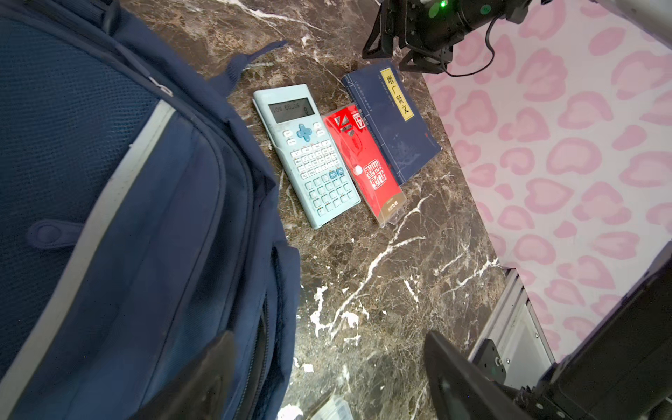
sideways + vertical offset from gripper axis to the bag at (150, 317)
0.104 m to the left, then 0.029 m down
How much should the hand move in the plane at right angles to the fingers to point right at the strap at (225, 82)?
0.110 m to the left, then 0.089 m up
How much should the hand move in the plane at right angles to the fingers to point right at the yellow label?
0.147 m to the right, then 0.050 m up
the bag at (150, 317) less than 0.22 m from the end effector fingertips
yes
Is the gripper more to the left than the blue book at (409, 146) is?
yes
